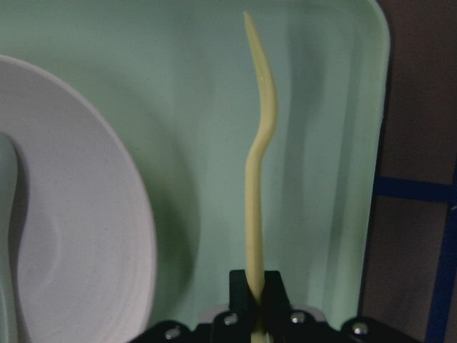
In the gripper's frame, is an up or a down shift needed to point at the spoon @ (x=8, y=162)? Up
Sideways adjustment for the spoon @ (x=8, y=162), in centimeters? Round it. Left: 13 cm
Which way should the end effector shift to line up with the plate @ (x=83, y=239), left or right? Left
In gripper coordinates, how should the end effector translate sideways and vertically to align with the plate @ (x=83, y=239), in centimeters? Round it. Left: 9 cm; up: 2 cm
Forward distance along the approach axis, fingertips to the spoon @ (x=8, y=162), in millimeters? Approximately 19 mm
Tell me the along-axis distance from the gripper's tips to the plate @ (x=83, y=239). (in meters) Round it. Approximately 0.02 m
